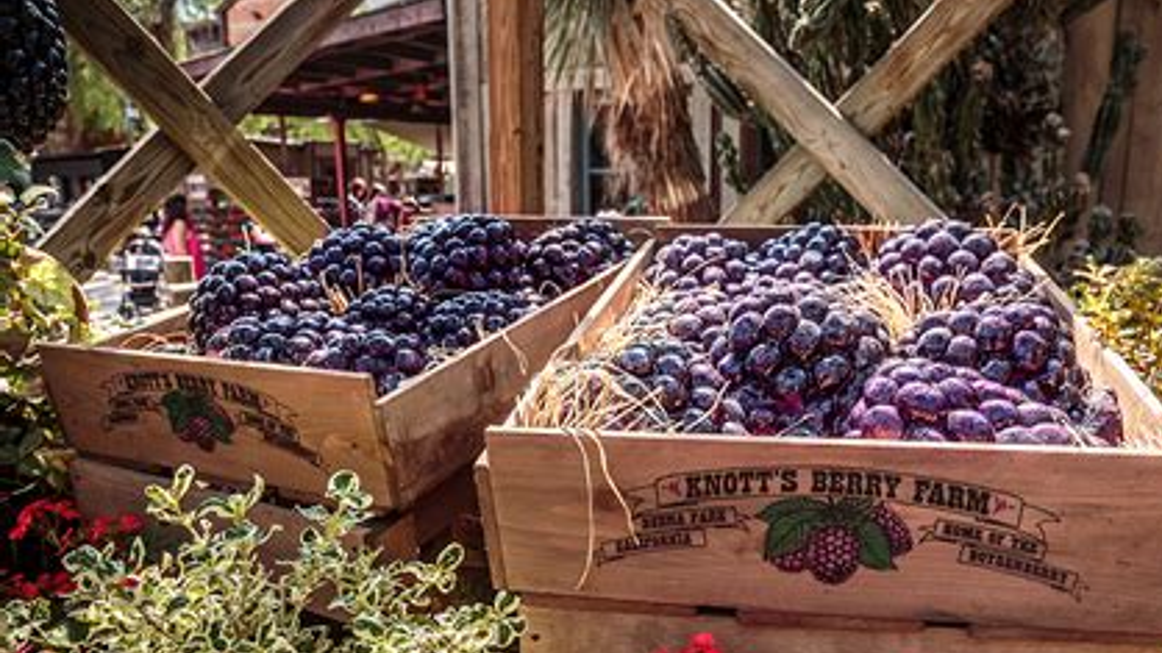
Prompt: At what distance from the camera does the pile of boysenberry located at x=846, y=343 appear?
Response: The pile of boysenberry located at x=846, y=343 sits about 1345 mm away.

